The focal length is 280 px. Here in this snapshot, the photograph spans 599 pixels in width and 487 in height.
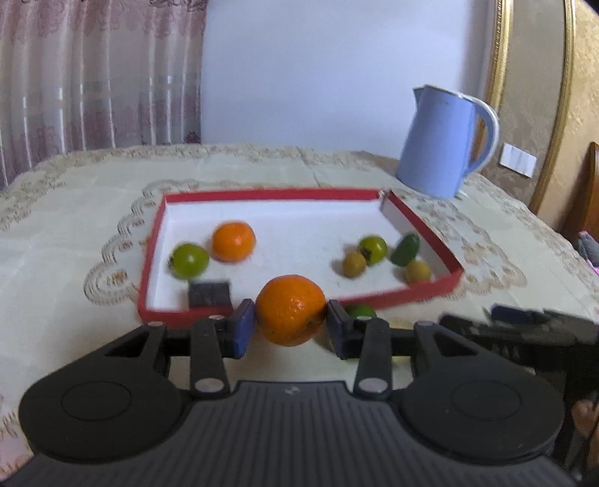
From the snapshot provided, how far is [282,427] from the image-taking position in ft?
0.155

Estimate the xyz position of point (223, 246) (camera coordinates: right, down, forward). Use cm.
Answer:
(-6.4, 0.9, 25.8)

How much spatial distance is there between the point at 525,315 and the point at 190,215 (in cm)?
40.1

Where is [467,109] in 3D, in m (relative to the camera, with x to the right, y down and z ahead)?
(0.349, -0.254, 0.432)

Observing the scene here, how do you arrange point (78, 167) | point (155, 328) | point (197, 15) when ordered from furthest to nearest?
point (197, 15) > point (78, 167) > point (155, 328)

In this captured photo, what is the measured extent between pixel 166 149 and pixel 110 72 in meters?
0.486

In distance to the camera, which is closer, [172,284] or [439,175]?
[172,284]

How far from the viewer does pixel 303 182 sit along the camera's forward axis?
47.7 centimetres

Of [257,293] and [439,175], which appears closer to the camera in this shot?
[257,293]

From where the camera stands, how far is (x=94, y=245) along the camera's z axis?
267mm

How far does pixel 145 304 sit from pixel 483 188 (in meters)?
0.831

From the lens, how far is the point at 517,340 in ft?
0.410

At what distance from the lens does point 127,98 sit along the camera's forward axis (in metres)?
0.783

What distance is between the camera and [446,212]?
46.4 cm

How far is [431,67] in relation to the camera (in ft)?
2.747

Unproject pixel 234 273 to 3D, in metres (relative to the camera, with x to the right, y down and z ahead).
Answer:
(-0.055, 0.034, 0.263)

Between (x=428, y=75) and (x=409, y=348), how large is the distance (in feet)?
3.725

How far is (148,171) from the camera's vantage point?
455 mm

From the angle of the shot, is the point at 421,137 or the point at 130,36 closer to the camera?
the point at 421,137

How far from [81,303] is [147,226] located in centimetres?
13.9

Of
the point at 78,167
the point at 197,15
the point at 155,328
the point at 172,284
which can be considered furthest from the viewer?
the point at 197,15

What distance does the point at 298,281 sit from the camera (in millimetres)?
148

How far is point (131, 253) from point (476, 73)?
3.985 feet
